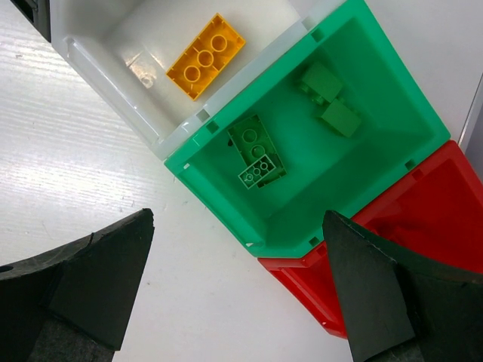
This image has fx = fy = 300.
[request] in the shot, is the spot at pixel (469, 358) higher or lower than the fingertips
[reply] In the shot, the spot at pixel (469, 358) appears lower than the fingertips.
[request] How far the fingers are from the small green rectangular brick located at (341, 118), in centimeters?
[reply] My estimate: 14.5 centimeters.
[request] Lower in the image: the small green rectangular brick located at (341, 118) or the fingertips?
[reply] The fingertips are lower in the image.
